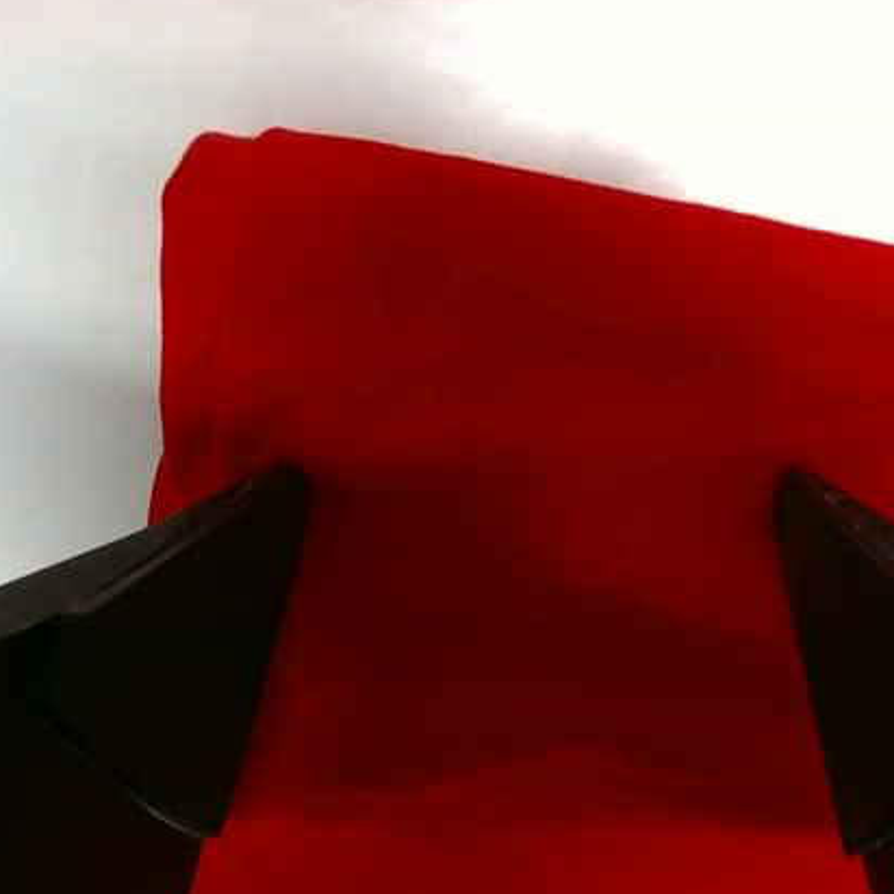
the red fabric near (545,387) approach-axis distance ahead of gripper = 1 cm
